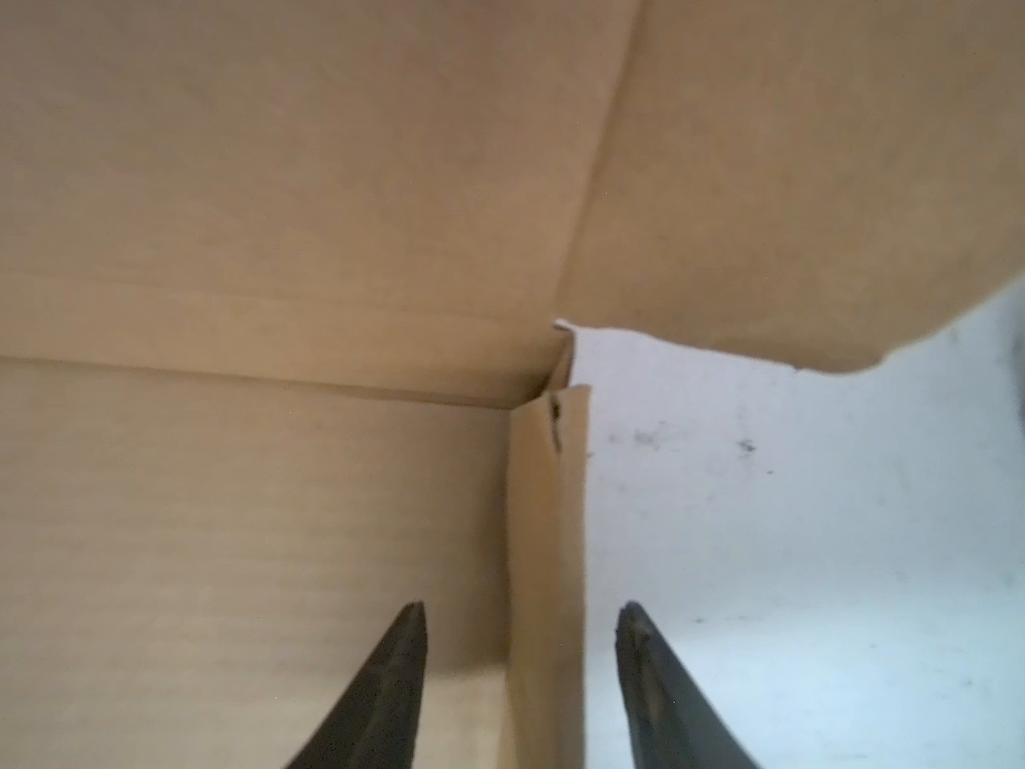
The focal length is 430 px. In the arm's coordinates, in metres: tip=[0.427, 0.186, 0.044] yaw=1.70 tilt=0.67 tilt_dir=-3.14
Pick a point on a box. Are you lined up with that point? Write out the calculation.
Box: pixel (267, 222)
Spot straight below the gripper: (509, 588)
Gap right in the image ~ -0.043 m
Gap up in the image ~ 0.067 m
Image right, in the arm's axes = (cos(yaw), sin(yaw)) = (cos(1.70), sin(1.70)) = (-0.129, 0.992)
Image up, in the arm's axes = (-sin(yaw), cos(yaw)) = (-0.992, -0.129)
Move = gap right * image right + gap up * image up = -0.043 * (-0.129, 0.992) + 0.067 * (-0.992, -0.129) = (-0.061, -0.051) m
Goal = tip + move = (0.427, 0.186) + (-0.061, -0.051) = (0.366, 0.135) m
Length of the move = sqrt((-0.061)**2 + (-0.051)**2) = 0.080 m
Lined up (within 0.02 m)? 0.080 >= 0.02, so no
